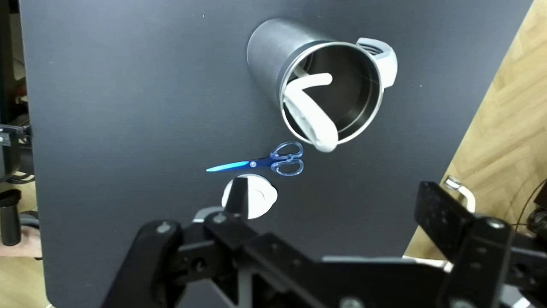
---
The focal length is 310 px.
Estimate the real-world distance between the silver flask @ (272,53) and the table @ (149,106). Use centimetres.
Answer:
22.7 cm
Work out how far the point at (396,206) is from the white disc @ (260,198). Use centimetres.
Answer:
Roughly 27.6 cm.
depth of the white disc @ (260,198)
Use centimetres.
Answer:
53.7 cm or so.
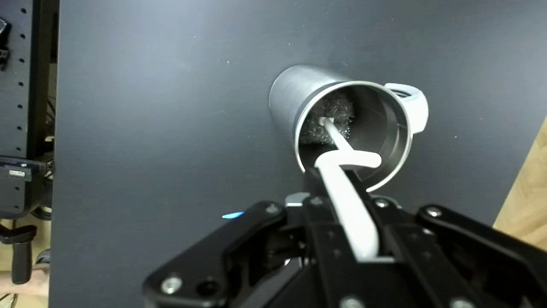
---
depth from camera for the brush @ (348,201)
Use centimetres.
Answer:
About 13.1 cm.
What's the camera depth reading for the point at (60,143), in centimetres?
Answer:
The camera is 43.5 cm from the point at (60,143).
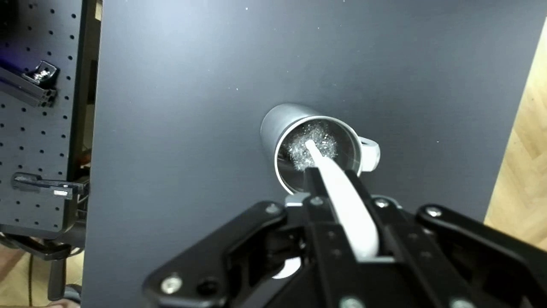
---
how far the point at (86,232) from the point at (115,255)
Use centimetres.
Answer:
approx 6.1 cm
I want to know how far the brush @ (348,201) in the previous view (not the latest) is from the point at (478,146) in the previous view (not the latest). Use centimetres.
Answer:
approx 45.1 cm
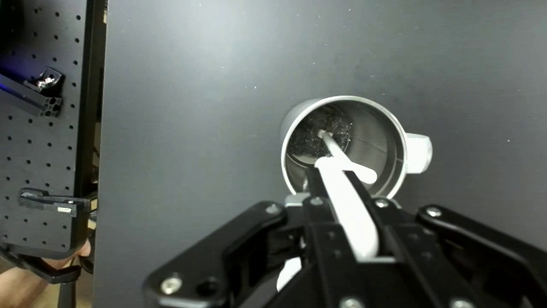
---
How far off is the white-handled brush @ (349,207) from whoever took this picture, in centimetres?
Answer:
Roughly 12.9 cm from the viewpoint.
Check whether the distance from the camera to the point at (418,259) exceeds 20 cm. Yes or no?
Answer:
no
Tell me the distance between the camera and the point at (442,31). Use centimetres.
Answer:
Approximately 41.1 cm.
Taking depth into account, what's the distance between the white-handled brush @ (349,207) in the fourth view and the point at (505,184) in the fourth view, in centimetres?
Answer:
Straight line: 42.3 cm.
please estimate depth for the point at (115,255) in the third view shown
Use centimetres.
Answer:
I'd say 53.4 cm.
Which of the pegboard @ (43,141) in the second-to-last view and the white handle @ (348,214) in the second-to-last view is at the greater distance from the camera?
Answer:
The pegboard is further.
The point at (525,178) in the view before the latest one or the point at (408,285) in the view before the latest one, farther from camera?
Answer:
The point at (525,178) in the view before the latest one is farther.
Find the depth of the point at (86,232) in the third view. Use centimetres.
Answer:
The point at (86,232) in the third view sits about 52.4 cm away.
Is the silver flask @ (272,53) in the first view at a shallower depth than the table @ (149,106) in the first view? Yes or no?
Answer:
yes
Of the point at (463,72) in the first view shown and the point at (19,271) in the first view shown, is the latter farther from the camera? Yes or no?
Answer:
yes
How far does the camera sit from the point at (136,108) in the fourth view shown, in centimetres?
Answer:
The depth is 44.2 cm.
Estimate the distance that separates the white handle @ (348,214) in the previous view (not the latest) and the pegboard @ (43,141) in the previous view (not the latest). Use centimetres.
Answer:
Looks like 53.3 cm.
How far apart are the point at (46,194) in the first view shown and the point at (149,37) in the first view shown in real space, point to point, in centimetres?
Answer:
They're about 29.4 cm apart.
